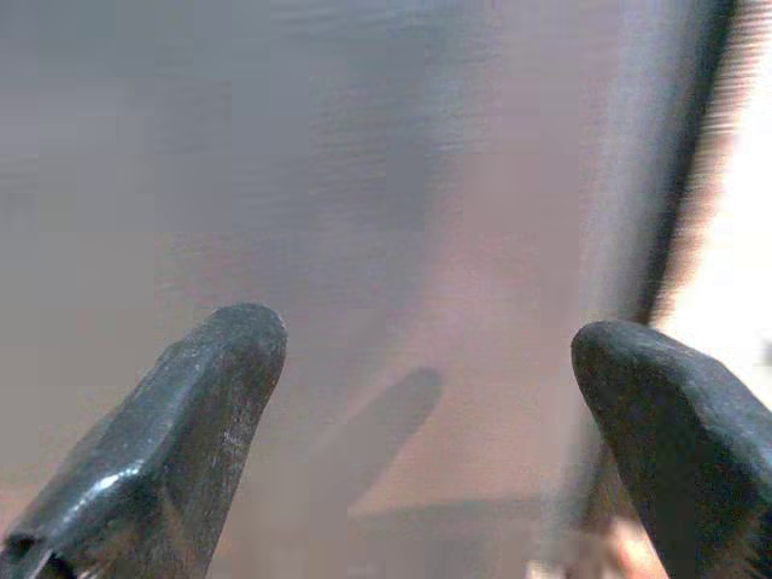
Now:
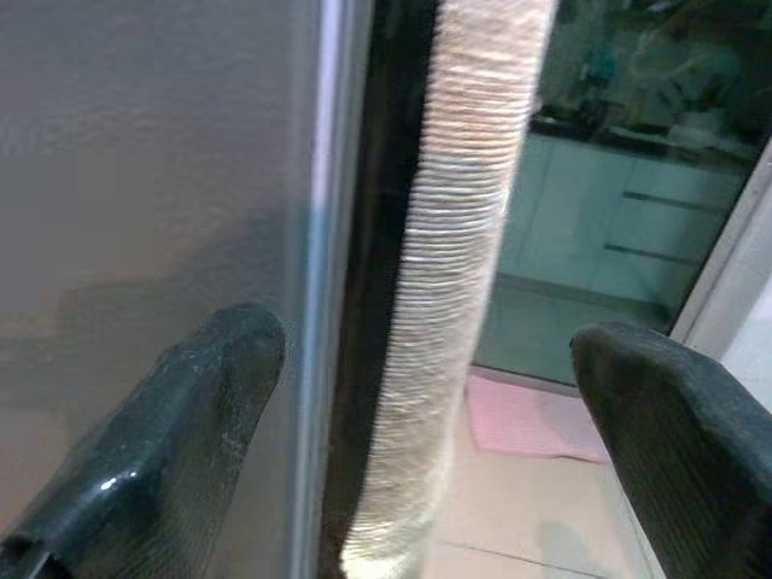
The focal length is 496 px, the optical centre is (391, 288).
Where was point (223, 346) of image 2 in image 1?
on the gripper
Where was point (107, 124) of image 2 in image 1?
out of view
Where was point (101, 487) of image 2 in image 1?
on the gripper
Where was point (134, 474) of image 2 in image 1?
on the gripper
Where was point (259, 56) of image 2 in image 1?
out of view
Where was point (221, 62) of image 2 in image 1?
out of view
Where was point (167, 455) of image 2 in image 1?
on the gripper
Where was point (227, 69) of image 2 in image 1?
out of view
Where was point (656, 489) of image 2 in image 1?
on the gripper
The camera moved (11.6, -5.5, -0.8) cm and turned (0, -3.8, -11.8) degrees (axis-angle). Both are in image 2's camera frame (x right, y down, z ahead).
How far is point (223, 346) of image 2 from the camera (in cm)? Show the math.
Match in image 1: it moves with the camera, so can't triangulate
Depth by eye: about 7.7 cm
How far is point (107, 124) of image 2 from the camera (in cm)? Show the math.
Match in image 1: out of view, so can't triangulate
Depth by eye: about 10.1 cm
